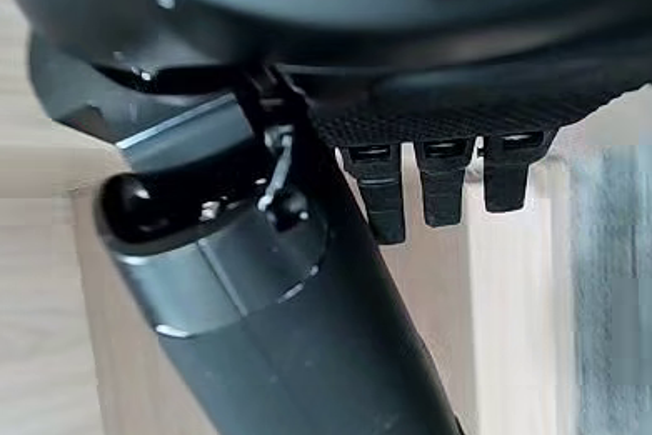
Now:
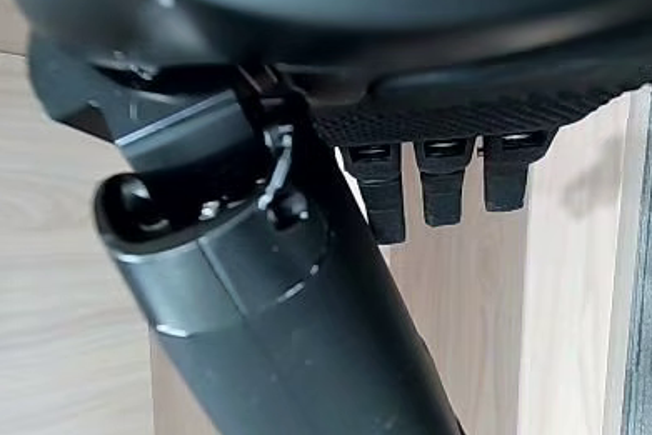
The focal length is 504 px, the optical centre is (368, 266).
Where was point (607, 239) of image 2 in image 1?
[547, 310]
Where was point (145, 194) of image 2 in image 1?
on the gripper
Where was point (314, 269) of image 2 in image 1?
on the gripper
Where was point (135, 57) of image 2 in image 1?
on the gripper
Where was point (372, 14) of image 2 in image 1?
on the gripper
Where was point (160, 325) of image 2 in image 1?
on the gripper
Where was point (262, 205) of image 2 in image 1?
on the gripper
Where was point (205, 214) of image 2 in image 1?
on the gripper
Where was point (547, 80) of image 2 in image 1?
on the gripper
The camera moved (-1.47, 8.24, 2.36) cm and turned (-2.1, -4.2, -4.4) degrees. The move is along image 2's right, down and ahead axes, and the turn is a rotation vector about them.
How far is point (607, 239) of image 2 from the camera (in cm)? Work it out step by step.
Match in image 1: (547, 310)
Lens distortion: small
Without the rotation = (547, 310) rotated by (2.1, 4.2, 4.4) degrees = (586, 308)
Shift in y = 308 - 239 = 69 px
Pixels from centre = 308 - 266 = 42 px
Depth = (focal length * move down - pixels from centre * move ahead) / shift = (504 * 8.24 - 42 * 2.36) / 69 = (4152.96 - 99.12) / 69 = 4053.84 / 69 = 58.8 cm
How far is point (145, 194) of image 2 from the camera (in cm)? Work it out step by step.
Match in image 1: it moves with the camera, so can't triangulate
Estimated depth ≈ 6.2 cm
